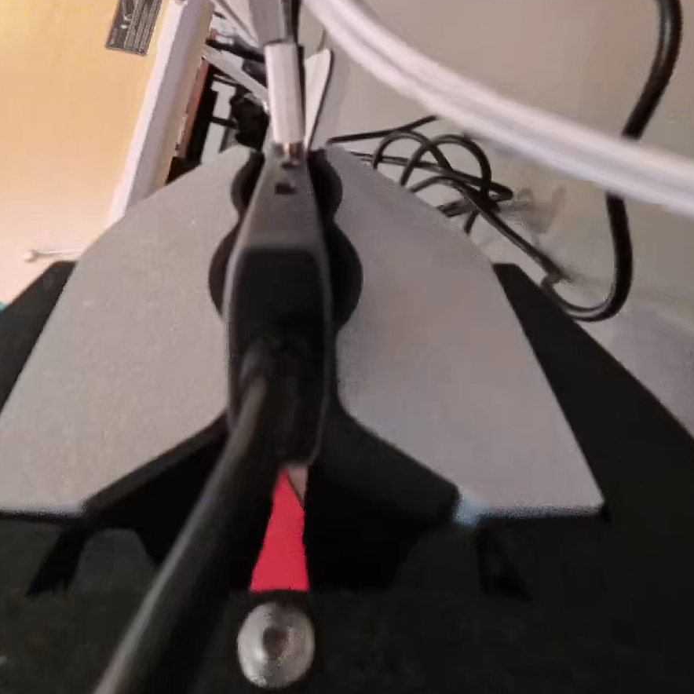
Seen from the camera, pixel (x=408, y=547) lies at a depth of 80 mm.
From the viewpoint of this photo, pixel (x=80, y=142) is 464 mm away.
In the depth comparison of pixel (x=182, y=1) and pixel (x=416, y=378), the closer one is pixel (x=416, y=378).
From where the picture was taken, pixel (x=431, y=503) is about 71 mm away.
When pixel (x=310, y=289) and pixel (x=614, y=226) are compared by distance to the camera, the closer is pixel (x=310, y=289).
